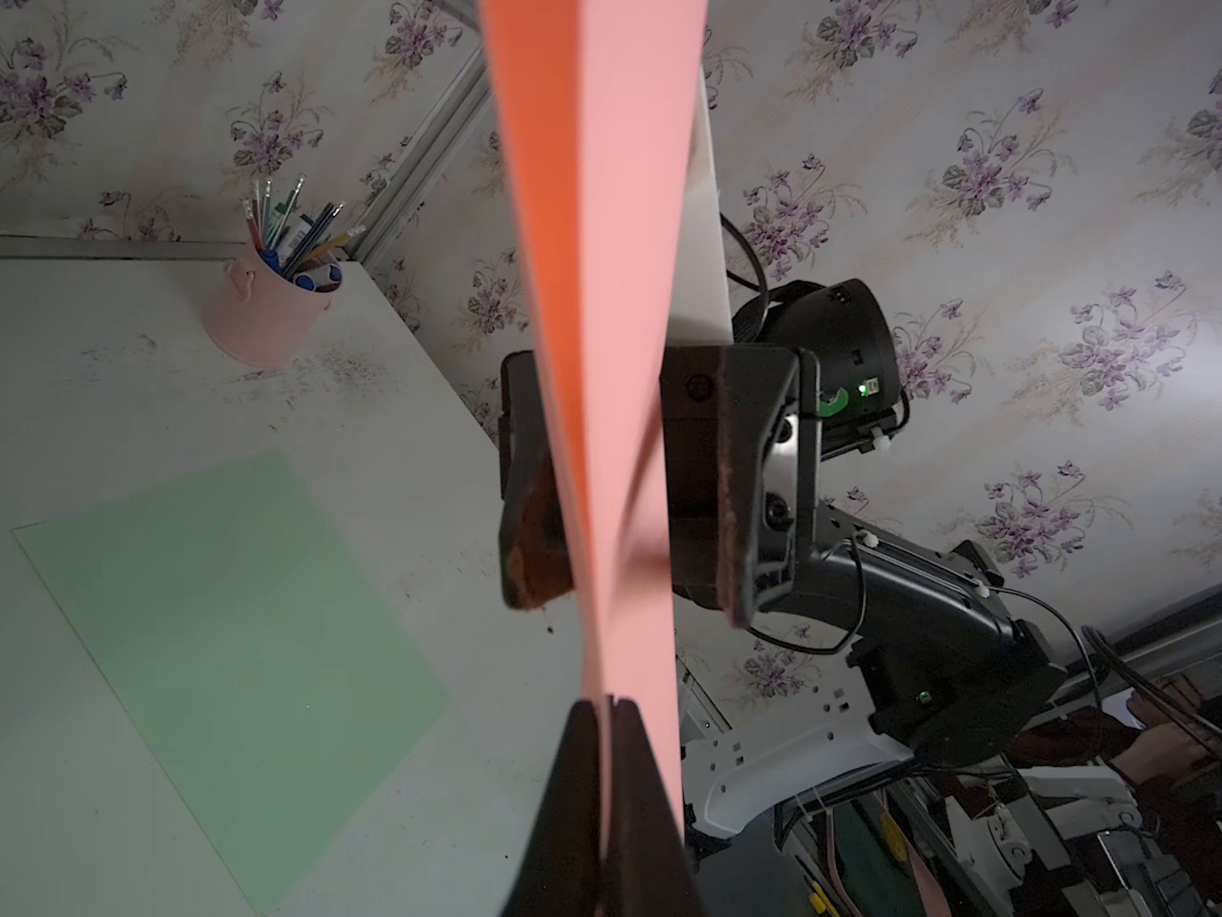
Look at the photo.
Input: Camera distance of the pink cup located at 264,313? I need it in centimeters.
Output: Roughly 57.8 cm
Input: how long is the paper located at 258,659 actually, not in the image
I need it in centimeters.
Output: Roughly 29.3 cm
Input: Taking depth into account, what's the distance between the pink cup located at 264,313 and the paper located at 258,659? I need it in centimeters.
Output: Roughly 31.1 cm
